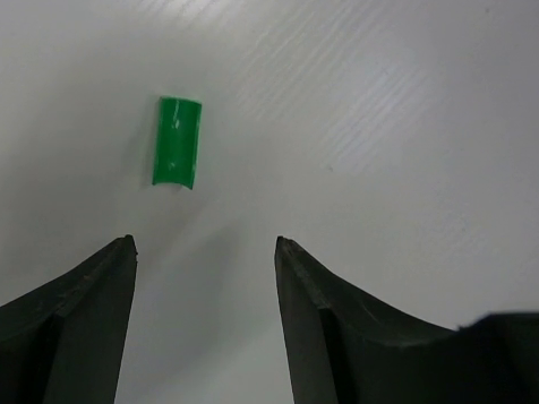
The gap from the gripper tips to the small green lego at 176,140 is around 46 millimetres.
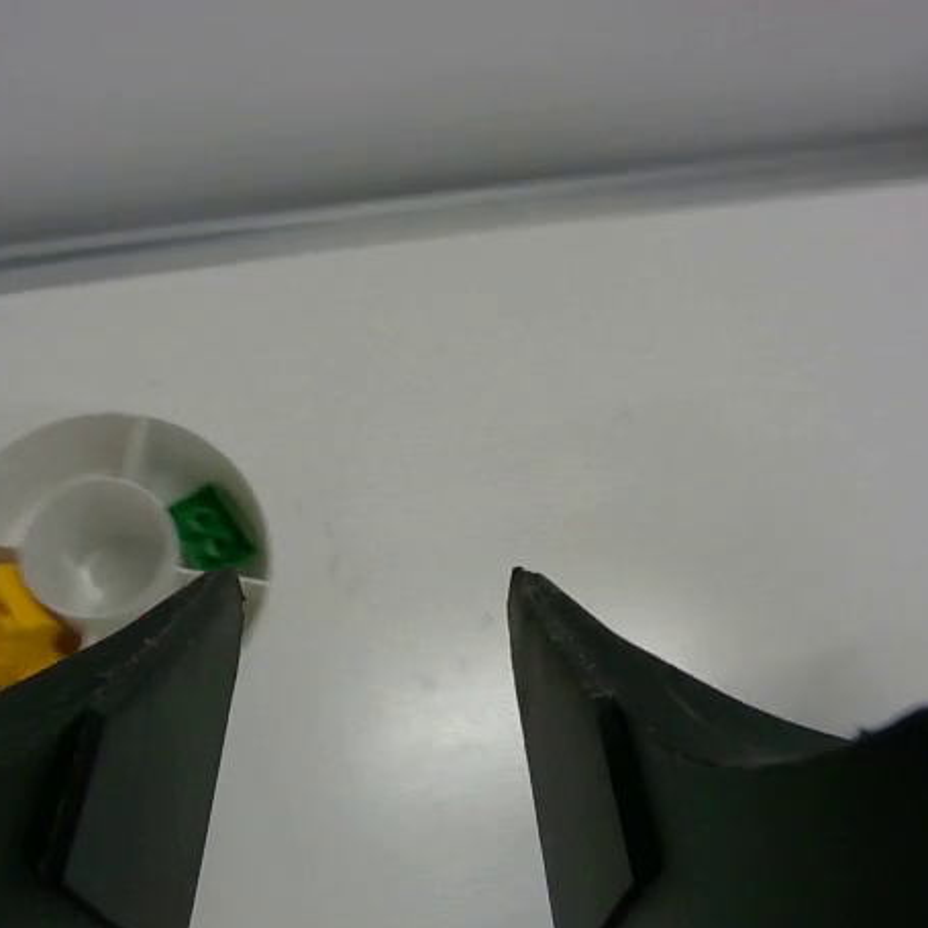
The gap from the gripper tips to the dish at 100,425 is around 278 millimetres.
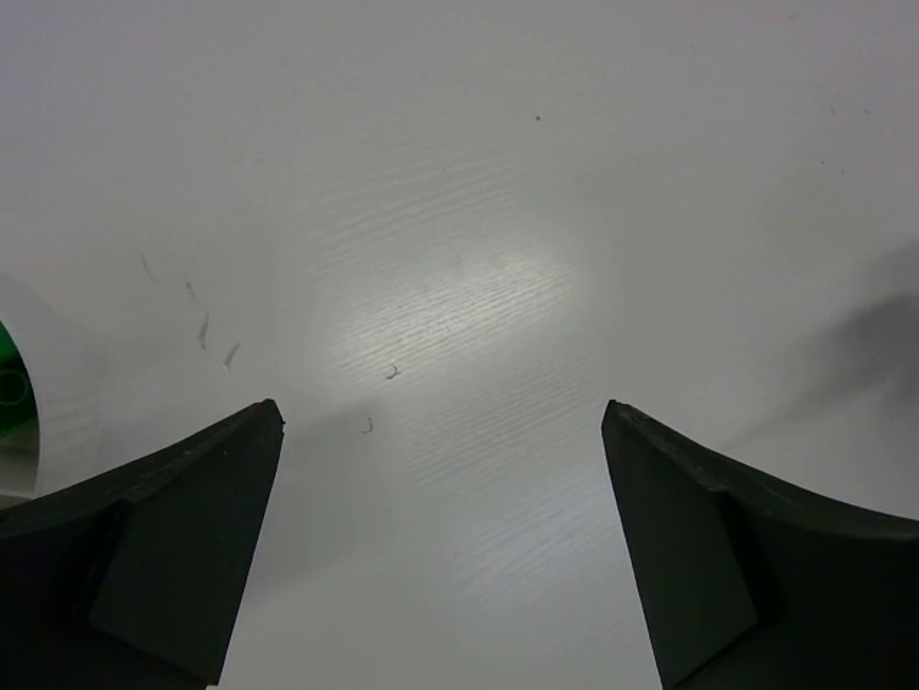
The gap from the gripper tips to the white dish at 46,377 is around 209 millimetres.
